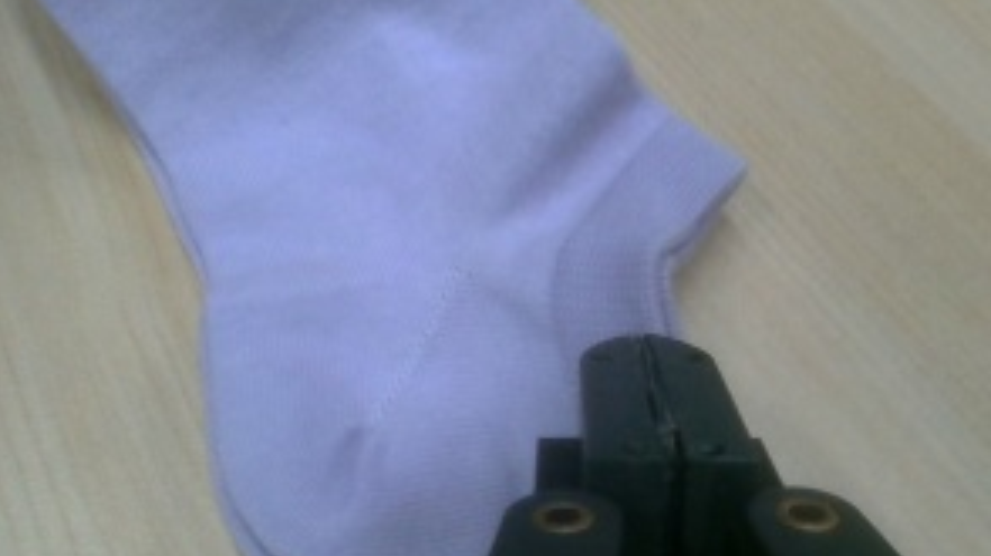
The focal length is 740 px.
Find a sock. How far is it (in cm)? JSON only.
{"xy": [439, 190], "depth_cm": 11.8}
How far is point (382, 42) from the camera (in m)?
0.13
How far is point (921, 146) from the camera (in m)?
0.14
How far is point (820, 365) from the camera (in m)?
0.13
